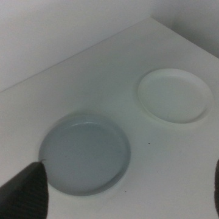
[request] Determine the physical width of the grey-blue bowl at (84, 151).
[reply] 19.3 cm
